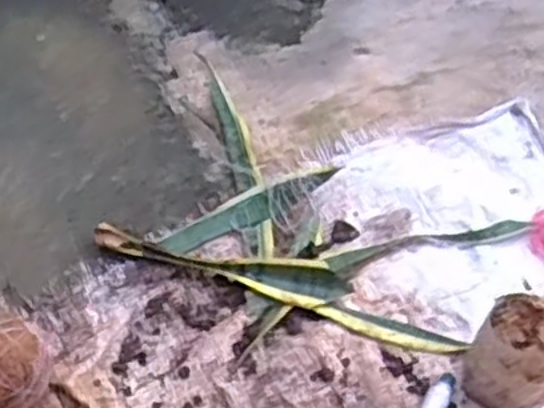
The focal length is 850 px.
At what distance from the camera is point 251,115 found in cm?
94.9

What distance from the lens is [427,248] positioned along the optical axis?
857 millimetres

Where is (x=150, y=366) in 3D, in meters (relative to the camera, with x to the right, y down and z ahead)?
(-0.111, 0.147, 0.764)

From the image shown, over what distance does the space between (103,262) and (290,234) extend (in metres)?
0.185

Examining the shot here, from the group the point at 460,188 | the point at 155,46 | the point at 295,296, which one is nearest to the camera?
the point at 295,296

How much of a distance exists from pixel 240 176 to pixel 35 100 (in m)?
0.265

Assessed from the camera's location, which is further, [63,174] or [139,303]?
[63,174]

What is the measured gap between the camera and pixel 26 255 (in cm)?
82.4

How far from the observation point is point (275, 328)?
0.794 meters

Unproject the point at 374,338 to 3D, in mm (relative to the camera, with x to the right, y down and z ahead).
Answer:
(93, 123, 792)

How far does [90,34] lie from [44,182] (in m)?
0.231

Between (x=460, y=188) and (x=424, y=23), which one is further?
(x=424, y=23)

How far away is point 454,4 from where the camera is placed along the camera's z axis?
3.537 ft

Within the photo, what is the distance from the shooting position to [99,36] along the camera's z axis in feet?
3.394

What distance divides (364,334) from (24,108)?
0.464 metres

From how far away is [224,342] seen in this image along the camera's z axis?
78.5 centimetres

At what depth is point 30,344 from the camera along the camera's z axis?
2.236 ft

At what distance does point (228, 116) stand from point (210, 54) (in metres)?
0.106

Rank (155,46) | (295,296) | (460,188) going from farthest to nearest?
(155,46), (460,188), (295,296)

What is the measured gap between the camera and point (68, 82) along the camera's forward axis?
989 millimetres

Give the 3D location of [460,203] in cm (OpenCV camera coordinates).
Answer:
(18.9, 0.0, 88.0)

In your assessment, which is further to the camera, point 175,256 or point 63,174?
point 63,174

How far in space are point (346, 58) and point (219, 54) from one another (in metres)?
0.149
